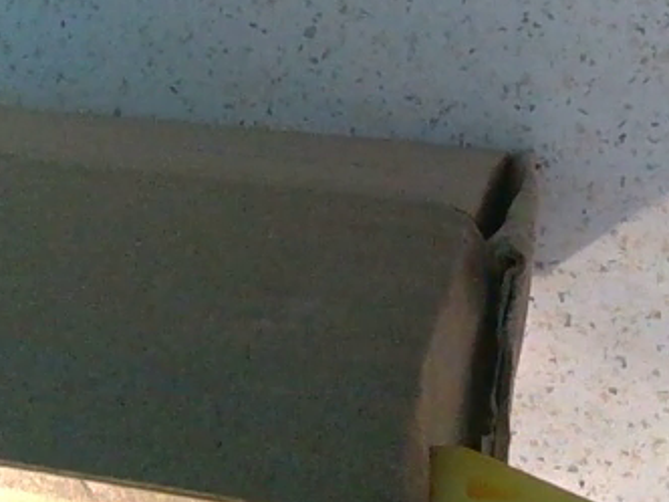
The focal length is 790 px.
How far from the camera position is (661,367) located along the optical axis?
0.252 meters

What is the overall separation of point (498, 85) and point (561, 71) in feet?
0.069

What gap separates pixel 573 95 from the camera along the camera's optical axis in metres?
0.247

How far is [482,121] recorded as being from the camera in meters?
0.259

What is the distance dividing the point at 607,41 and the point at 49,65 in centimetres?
21.2

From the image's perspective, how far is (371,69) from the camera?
270 millimetres

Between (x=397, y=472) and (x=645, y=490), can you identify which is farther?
(x=645, y=490)

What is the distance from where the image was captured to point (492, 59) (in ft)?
0.834

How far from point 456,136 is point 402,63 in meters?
0.031

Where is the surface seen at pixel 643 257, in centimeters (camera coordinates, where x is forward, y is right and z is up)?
(24.8, 10.0, -0.2)

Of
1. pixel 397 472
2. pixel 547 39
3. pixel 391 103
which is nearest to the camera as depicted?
pixel 397 472

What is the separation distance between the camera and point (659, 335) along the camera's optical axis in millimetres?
251

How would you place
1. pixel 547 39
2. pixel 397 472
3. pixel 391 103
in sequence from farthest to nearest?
pixel 391 103 > pixel 547 39 > pixel 397 472

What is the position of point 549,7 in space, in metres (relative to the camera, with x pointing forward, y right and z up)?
(0.244, 0.069, 0.079)

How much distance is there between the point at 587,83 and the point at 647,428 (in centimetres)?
11.6

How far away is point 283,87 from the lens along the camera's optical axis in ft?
0.929

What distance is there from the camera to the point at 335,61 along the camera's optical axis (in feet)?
0.899

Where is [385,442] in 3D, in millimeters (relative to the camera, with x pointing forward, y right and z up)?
(78, 5, -19)

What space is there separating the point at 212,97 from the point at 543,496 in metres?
0.240

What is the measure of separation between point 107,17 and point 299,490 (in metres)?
0.267

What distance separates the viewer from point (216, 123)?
0.950ft
